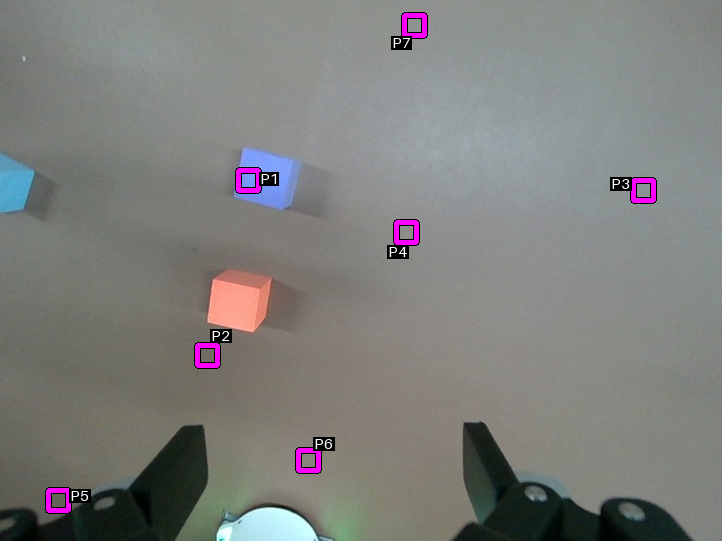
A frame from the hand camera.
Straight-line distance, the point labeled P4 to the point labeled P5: 28.3 in.
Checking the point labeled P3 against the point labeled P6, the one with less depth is the point labeled P3.
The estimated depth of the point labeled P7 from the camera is 20.5 in.
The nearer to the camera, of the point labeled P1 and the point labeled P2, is the point labeled P1.
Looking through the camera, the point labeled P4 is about 22.9 in away.
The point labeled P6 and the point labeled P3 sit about 23.9 in from each other.
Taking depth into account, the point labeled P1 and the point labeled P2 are 10.9 in apart.
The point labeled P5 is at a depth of 28.1 in.
